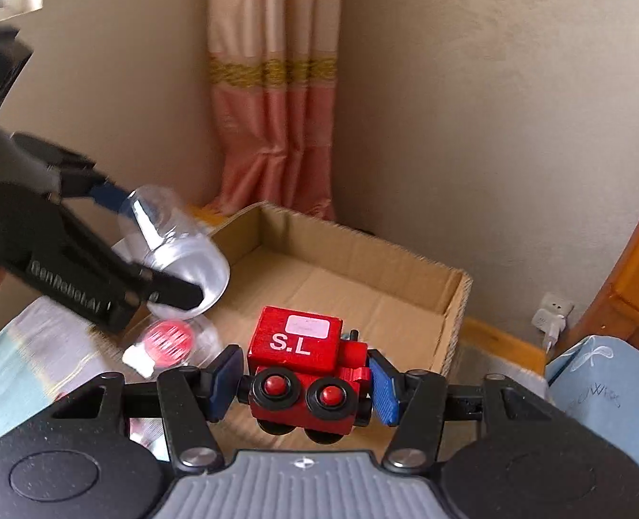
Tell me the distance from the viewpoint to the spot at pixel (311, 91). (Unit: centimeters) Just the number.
64.6
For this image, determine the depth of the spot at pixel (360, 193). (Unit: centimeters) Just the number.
96.5
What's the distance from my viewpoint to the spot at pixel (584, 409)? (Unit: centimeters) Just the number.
40.3
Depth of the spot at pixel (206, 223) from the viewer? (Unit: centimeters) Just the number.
47.6
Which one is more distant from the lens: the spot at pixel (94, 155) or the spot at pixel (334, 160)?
spot at pixel (334, 160)
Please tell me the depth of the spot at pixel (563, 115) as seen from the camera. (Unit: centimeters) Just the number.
56.7
